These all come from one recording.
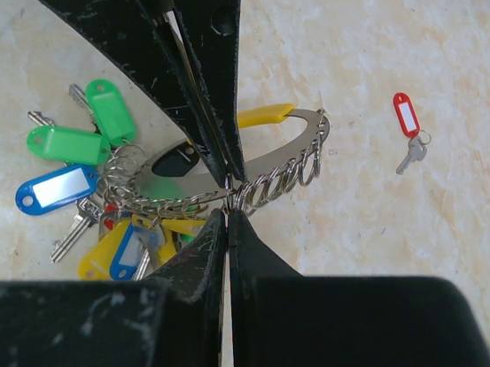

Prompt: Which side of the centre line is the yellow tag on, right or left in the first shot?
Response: Left

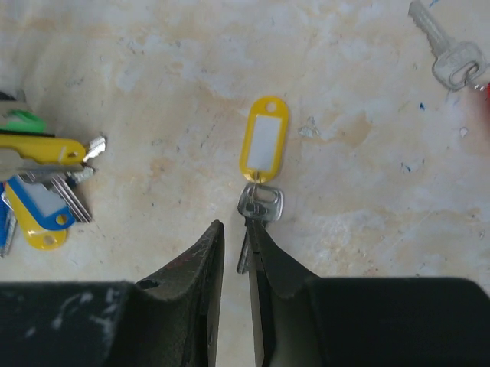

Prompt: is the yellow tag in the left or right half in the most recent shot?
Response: Left

